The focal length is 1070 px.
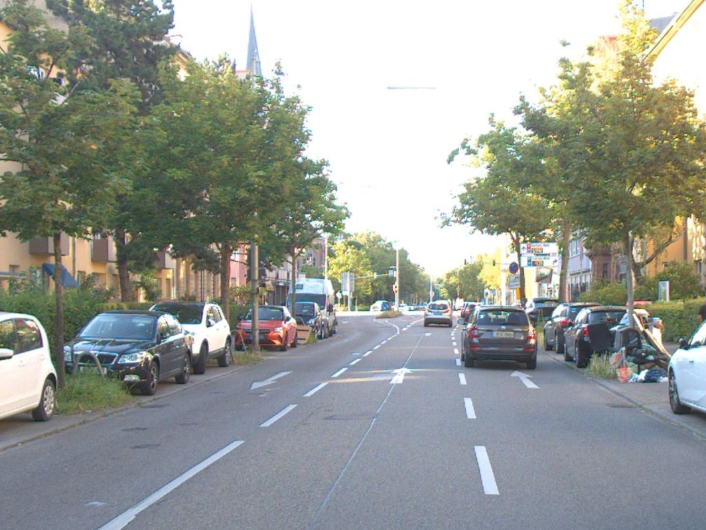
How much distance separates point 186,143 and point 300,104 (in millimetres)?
3643

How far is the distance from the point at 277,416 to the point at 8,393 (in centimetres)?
368

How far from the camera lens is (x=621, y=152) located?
22595 mm

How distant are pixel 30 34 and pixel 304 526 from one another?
40.2 feet

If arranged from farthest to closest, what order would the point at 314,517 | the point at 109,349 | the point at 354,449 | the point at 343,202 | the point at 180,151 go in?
1. the point at 343,202
2. the point at 180,151
3. the point at 109,349
4. the point at 354,449
5. the point at 314,517

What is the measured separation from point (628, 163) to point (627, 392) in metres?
5.64

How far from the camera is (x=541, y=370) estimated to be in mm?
25255

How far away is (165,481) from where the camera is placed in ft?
31.4

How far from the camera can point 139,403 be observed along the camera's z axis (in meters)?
18.0

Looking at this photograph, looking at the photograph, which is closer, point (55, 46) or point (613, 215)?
point (55, 46)

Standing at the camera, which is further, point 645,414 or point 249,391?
point 249,391

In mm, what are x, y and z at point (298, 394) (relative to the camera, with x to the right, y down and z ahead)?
(-944, 2165, 18794)

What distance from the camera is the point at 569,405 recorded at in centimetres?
1678

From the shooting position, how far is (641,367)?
21985mm

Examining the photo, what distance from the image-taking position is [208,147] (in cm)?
2819

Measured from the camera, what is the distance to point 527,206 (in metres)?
51.1

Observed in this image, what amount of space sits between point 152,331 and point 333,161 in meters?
11.2

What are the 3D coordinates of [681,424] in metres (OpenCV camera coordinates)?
(4.43, 2.05, 14.23)

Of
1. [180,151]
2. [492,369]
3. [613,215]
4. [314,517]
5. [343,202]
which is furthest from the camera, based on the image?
[343,202]

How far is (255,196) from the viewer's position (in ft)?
90.0

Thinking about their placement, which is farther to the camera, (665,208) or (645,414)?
(665,208)

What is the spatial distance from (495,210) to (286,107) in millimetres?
22602

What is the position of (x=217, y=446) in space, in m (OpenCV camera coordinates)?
(-1.51, 1.93, 11.96)
